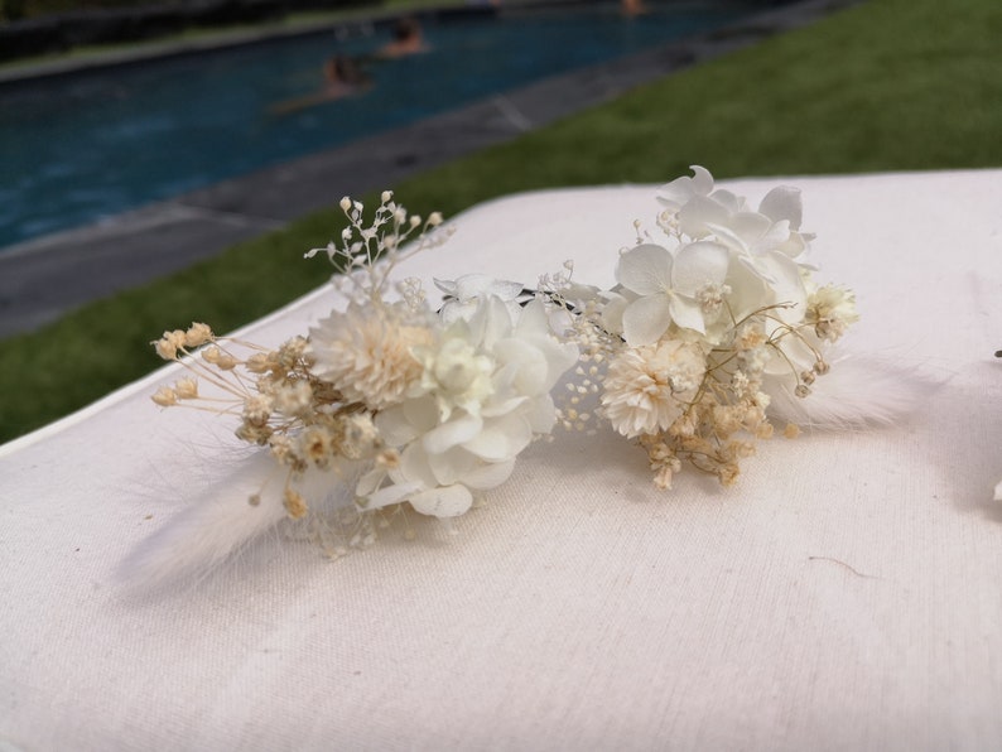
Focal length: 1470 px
Longest side of the white petal cluster seen at 470,409 — how long? (in mm) Roughly is fine. Format: JSON
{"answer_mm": 55}
narrower than 10mm, the cream dried flower seen at 367,353? Format: JSON
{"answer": false}
Please work out how wide the small white blossom seen at 668,288 is. (in mm) Roughly is fine. Format: JSON
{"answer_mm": 28}
Teleop here, how wide is the fluffy white plume seen at 217,522 so I can set the jaws? (in mm) Roughly is fine. Format: JSON
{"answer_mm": 15}
What's the distance from my viewpoint to the small white blossom seen at 668,288? (in mm) Roughly is fine. Format: JSON
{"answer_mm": 326}
Could you tell me how far apart the white petal cluster seen at 470,409 and the fluffy white plume seen at 217,522 really are? (in mm) Roughly is fine. Format: JSON
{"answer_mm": 60}
